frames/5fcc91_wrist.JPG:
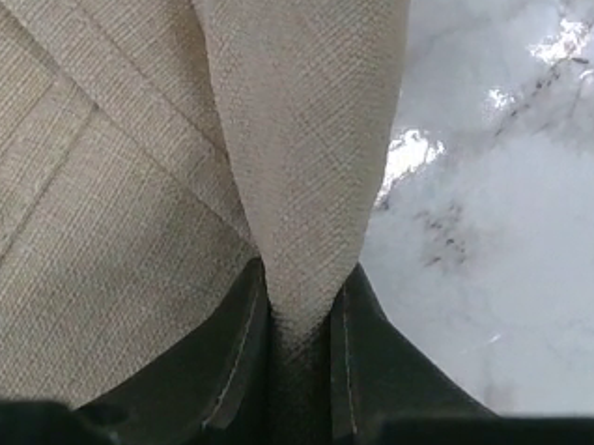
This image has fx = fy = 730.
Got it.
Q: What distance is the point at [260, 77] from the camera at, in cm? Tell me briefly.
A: I'd say 12.0cm.
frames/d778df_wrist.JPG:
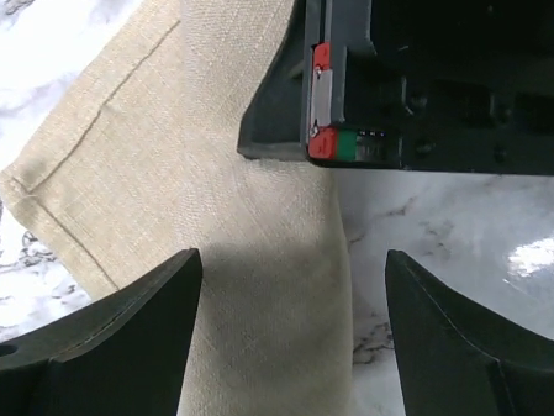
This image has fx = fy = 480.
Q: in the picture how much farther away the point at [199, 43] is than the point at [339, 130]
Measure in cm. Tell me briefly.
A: I'd say 8.3cm.
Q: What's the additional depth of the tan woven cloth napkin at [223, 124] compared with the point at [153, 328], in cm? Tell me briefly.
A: It's 5.5cm deeper.
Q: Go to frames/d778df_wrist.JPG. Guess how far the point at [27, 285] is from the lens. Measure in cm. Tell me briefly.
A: The camera is 22.2cm from the point at [27, 285].
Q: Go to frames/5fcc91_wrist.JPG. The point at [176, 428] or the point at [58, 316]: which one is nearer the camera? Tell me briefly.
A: The point at [176, 428] is closest.
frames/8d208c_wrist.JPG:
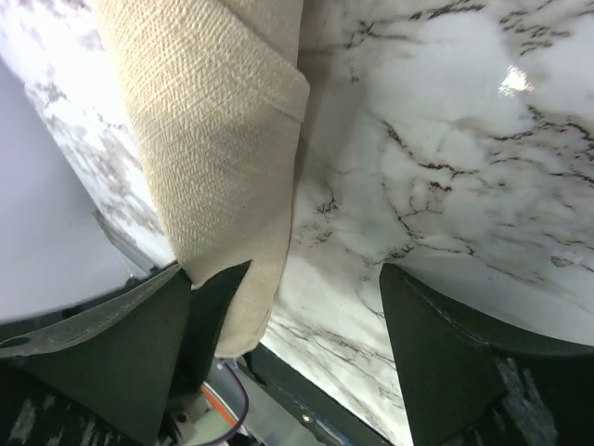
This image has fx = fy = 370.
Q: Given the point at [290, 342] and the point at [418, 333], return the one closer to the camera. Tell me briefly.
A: Pretty sure it's the point at [418, 333].
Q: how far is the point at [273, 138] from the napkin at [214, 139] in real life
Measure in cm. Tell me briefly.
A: 1.9cm
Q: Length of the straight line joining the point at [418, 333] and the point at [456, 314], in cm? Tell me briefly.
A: It comes to 1.7cm.
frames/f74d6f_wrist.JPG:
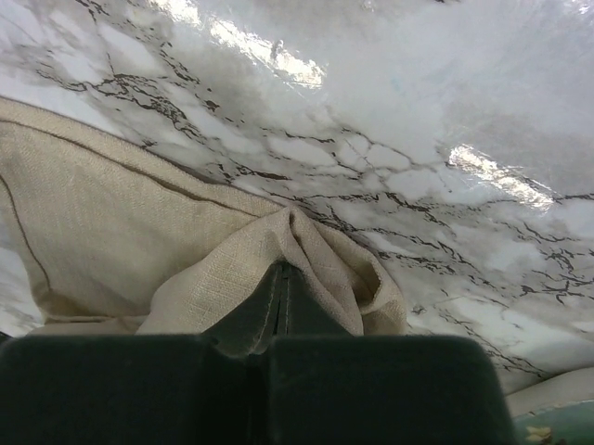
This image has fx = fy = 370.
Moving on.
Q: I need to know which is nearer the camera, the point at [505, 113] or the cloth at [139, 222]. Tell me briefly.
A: Looks like the point at [505, 113].
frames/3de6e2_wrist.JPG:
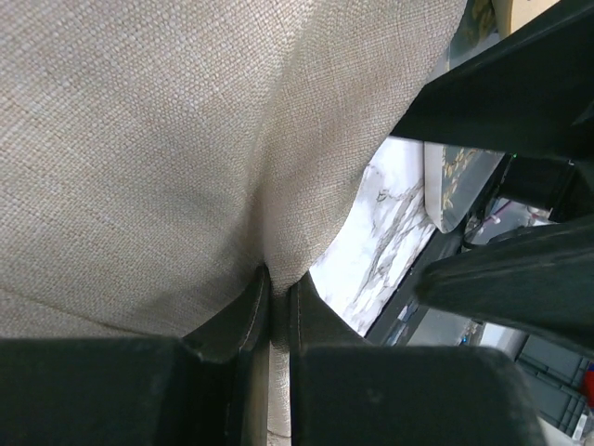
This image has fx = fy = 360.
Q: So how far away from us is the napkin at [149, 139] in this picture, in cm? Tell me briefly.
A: 9.1cm.
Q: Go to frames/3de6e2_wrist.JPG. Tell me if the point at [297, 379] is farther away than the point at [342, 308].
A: no
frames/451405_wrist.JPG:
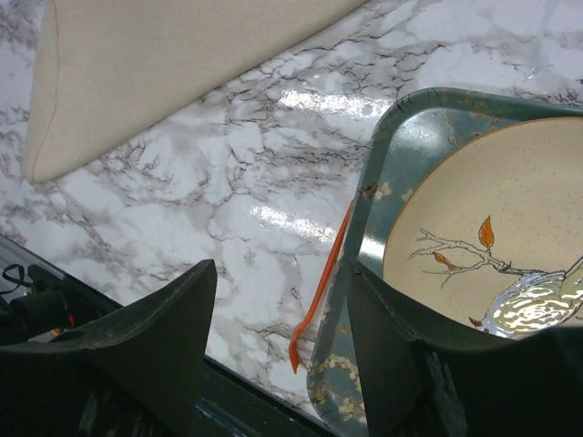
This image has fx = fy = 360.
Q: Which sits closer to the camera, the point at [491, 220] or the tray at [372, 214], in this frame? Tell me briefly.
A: The point at [491, 220], I think.
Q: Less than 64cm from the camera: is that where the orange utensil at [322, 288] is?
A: yes
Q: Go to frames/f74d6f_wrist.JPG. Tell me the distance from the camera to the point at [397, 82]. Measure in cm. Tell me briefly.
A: It's roughly 10.5cm from the lens.
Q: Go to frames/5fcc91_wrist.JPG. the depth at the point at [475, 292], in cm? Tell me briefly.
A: I'd say 17.4cm.
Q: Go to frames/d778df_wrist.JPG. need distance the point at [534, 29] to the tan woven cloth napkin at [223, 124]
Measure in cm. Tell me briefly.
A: Close to 10.6cm.
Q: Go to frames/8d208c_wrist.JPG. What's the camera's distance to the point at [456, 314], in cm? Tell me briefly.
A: 9.1cm, roughly.
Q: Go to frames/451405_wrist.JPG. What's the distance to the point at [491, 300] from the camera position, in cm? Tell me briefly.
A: I'd estimate 25.0cm.
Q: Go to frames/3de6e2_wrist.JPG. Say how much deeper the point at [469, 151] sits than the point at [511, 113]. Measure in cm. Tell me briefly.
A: Around 18.6cm, I think.
